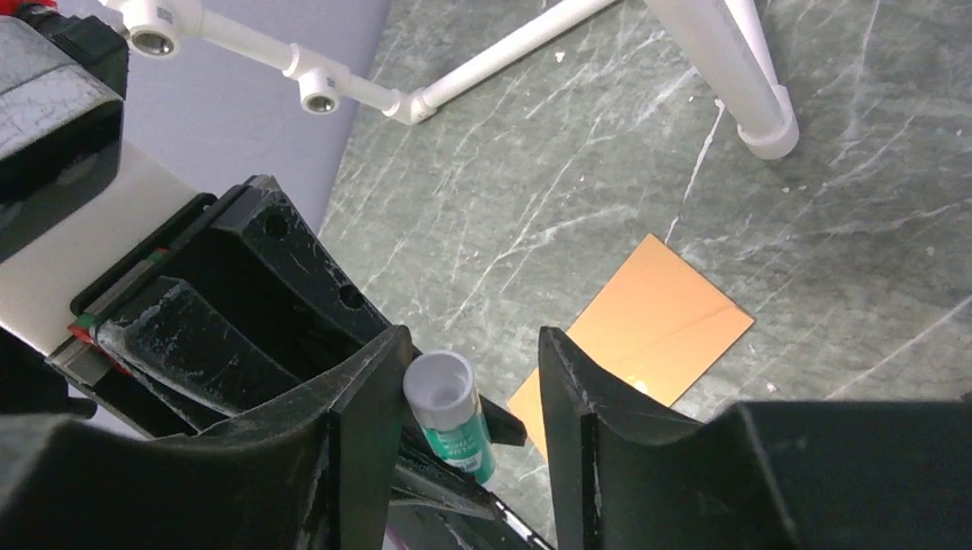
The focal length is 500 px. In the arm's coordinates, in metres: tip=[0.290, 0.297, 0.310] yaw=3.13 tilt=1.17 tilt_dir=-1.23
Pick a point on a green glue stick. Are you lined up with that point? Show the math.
Green glue stick: pixel (440, 378)
Spot straight below the gripper: (742, 348)
Gap right in the picture: about -0.003 m
Gap up in the picture: about -0.012 m
Picture right, in the arm's axes = (cos(yaw), sin(yaw)) = (cos(3.13), sin(3.13)) = (-1.000, 0.012)
Picture up, in the arm's axes = (-sin(yaw), cos(yaw)) = (-0.012, -1.000)
Move = gap right * picture right + gap up * picture up = -0.003 * (-1.000, 0.012) + (-0.012) * (-0.012, -1.000) = (0.003, 0.012) m
Target = tip + move = (0.290, 0.297) + (0.003, 0.012) = (0.293, 0.309) m
Distance to move = sqrt(0.003^2 + 0.012^2) = 0.012 m
Lined up (within 0.02 m)? 0.012 < 0.02, so yes
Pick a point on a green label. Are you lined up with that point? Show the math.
Green label: pixel (460, 446)
Spot straight below the gripper: (742, 348)
Gap right in the picture: about -0.007 m
Gap up in the picture: about -0.032 m
Picture right, in the arm's axes = (cos(yaw), sin(yaw)) = (cos(3.13), sin(3.13)) = (-1.000, 0.012)
Picture up, in the arm's axes = (-sin(yaw), cos(yaw)) = (-0.012, -1.000)
Move = gap right * picture right + gap up * picture up = -0.007 * (-1.000, 0.012) + (-0.032) * (-0.012, -1.000) = (0.007, 0.032) m
Target = tip + move = (0.290, 0.297) + (0.007, 0.032) = (0.297, 0.329) m
Distance to move = sqrt(0.007^2 + 0.032^2) = 0.033 m
Lined up (within 0.02 m)? 0.033 >= 0.02, so no
